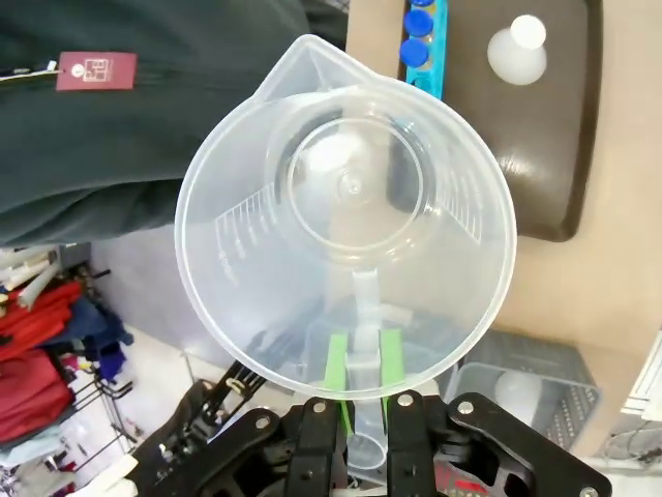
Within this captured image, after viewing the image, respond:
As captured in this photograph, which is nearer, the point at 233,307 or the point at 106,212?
the point at 233,307

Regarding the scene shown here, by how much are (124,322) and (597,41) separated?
293.3 centimetres

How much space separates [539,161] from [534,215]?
0.080 m

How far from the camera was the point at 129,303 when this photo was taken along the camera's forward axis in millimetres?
2345

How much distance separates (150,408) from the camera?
2682 millimetres

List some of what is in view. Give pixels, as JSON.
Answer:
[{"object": "clear plastic measuring beaker", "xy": [348, 222]}]

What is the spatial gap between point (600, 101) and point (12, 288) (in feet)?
9.453

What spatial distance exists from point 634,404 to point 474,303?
1950 mm

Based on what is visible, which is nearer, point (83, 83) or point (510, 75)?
point (83, 83)

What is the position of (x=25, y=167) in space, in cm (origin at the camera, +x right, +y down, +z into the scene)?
(-31.6, -8.9, 28.4)

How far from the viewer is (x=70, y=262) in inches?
86.87

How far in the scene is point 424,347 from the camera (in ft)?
0.408

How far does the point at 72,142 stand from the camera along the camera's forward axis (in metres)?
0.321

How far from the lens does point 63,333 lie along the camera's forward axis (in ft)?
6.552

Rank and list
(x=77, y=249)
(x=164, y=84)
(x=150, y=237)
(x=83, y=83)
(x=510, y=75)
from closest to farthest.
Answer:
1. (x=83, y=83)
2. (x=164, y=84)
3. (x=510, y=75)
4. (x=150, y=237)
5. (x=77, y=249)

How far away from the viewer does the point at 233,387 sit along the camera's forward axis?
1195 millimetres

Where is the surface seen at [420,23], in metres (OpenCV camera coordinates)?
(0.100, -0.267, 0.371)

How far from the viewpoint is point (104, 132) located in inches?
13.78
